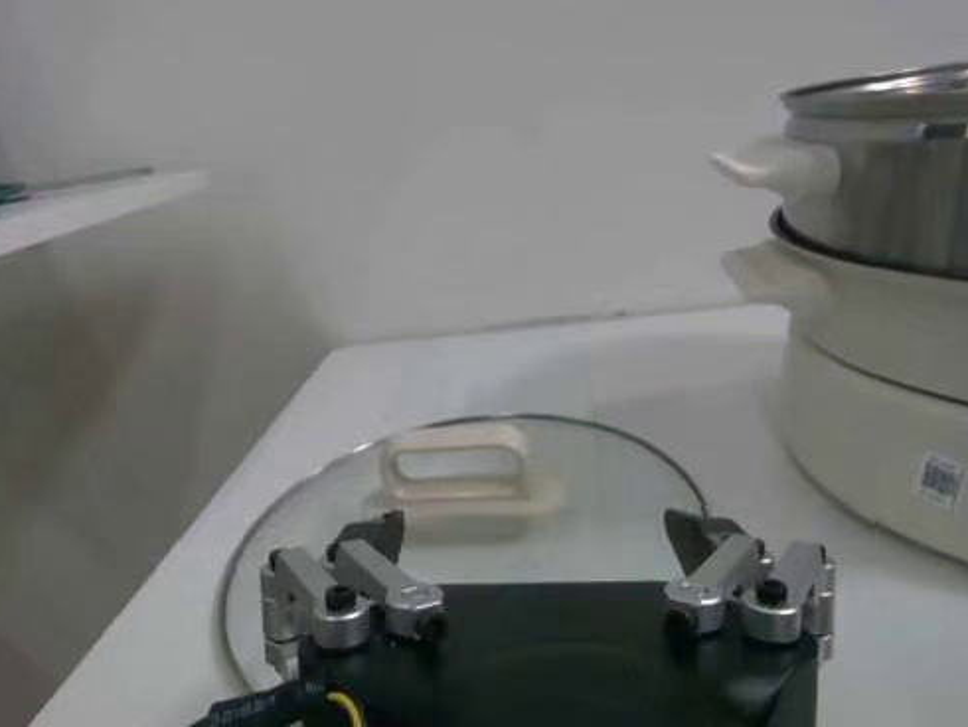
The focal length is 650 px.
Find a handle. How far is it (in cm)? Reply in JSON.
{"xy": [775, 279], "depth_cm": 33.7}
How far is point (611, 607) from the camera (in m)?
0.161
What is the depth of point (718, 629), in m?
0.152
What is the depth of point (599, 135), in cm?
64.0
